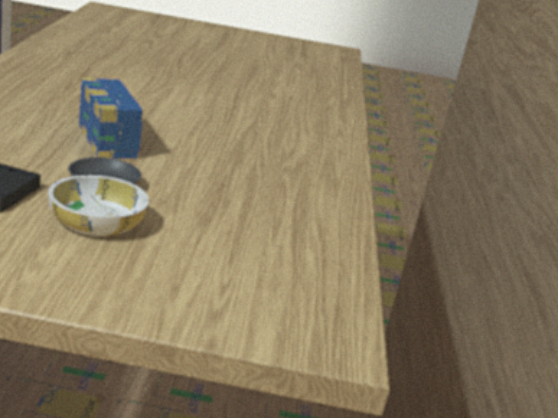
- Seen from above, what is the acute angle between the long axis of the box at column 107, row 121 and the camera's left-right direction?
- 67°.
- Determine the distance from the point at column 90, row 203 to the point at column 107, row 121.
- 14.9 cm.
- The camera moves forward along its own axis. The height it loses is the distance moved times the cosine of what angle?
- 67°.
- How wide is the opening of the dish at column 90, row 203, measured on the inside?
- 9.2 cm.
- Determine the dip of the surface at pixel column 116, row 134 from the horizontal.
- 90°.
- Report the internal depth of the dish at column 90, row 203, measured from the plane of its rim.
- 2.6 cm.
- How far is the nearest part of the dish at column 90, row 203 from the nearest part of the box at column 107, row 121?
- 12.3 cm.
